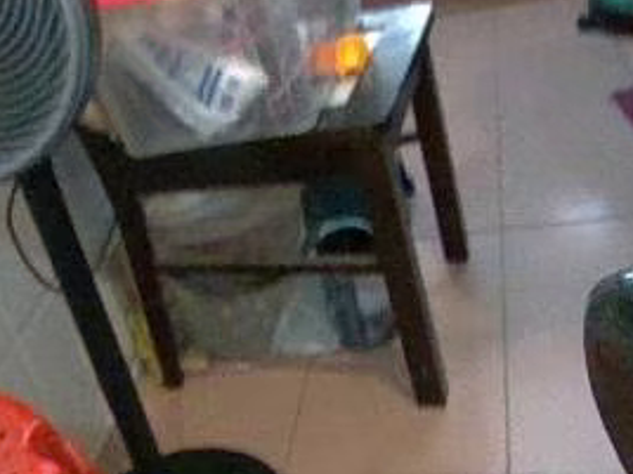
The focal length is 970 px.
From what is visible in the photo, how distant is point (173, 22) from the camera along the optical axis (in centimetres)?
100.3

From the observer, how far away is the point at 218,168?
110.0 centimetres

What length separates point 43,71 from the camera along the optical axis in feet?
2.40

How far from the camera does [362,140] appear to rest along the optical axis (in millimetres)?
1054

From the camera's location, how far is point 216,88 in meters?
1.05

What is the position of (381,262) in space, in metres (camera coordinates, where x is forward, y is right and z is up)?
(1.156, 0.077, -0.032)

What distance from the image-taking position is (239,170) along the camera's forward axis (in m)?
1.10

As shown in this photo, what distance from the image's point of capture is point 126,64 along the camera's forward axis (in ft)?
3.44

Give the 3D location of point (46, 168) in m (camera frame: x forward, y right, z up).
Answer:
(0.879, -0.253, 0.063)

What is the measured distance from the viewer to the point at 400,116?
1.11m

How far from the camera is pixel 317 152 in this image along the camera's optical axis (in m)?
1.07
